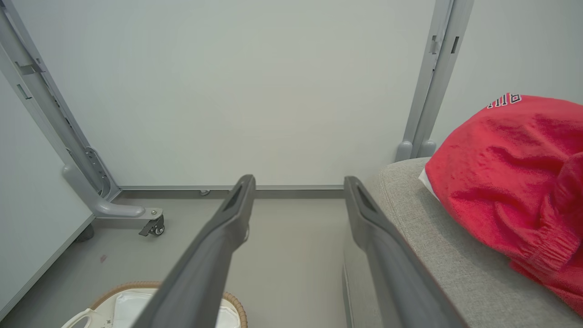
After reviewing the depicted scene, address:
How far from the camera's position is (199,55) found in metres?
0.523

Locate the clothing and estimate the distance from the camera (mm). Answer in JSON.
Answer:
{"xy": [509, 173], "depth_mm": 195}

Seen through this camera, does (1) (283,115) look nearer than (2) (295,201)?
Yes

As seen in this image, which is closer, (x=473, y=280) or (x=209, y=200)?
(x=473, y=280)

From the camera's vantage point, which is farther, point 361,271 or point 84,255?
point 84,255

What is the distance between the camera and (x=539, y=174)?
18.2 centimetres

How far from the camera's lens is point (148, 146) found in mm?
673

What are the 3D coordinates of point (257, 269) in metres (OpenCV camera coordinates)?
(-0.088, 0.277, 0.578)

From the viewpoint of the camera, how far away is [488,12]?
0.446m

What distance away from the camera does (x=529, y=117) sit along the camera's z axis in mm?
193

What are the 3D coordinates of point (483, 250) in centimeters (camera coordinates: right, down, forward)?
(18.9, 8.6, 21.2)

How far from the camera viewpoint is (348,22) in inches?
18.70

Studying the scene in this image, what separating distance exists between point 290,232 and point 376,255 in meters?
0.622

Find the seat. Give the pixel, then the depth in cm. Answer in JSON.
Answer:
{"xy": [432, 237], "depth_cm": 24.3}

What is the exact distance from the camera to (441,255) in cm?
22.6

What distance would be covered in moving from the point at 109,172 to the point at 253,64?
2.043 feet

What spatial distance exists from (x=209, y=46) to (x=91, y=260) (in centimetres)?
68.5

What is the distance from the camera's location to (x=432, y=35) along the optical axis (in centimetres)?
48.1

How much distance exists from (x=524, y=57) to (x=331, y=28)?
45.4cm
